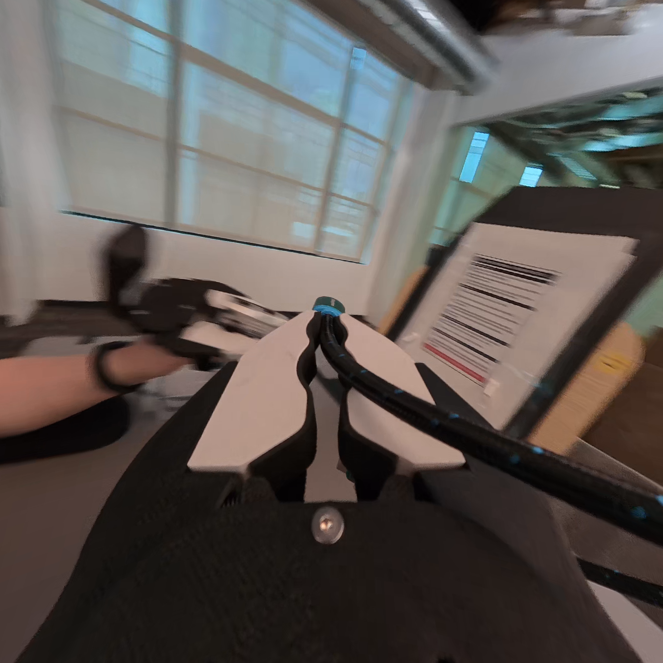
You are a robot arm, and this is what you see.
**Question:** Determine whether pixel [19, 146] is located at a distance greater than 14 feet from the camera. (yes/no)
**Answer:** No.

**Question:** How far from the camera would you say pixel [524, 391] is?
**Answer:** Approximately 1.1 feet.

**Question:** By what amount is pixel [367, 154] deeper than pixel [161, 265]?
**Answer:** By about 2.1 feet.

